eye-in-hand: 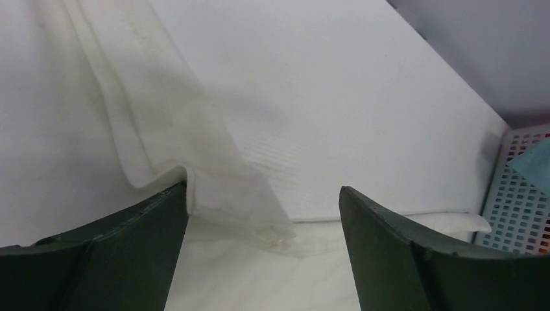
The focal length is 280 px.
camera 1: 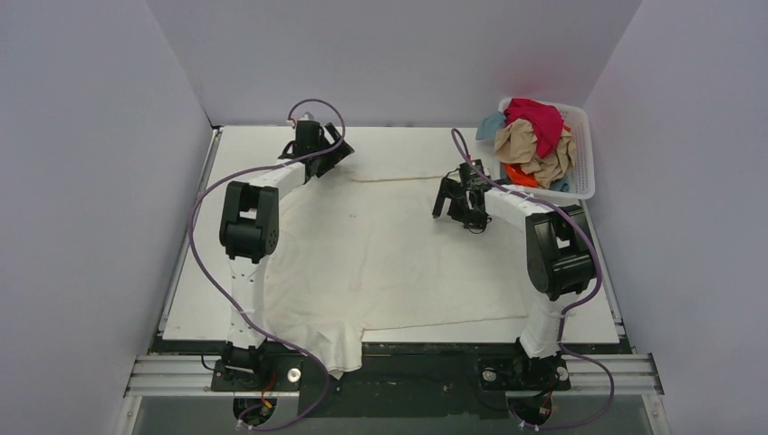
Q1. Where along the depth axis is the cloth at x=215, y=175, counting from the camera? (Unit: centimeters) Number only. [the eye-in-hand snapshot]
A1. 17.4

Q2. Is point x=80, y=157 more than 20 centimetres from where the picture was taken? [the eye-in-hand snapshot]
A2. nope

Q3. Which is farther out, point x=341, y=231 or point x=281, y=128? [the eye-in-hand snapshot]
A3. point x=341, y=231

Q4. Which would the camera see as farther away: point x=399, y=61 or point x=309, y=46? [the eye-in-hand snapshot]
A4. point x=399, y=61

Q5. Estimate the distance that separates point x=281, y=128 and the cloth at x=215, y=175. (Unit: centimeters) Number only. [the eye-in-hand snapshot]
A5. 6.1

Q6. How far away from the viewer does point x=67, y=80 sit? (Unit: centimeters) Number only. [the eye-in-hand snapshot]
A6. 12.7

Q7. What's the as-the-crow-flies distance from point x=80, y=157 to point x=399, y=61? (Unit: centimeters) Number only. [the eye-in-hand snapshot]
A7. 28.0

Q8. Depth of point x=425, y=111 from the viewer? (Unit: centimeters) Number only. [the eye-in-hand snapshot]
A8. 32.3

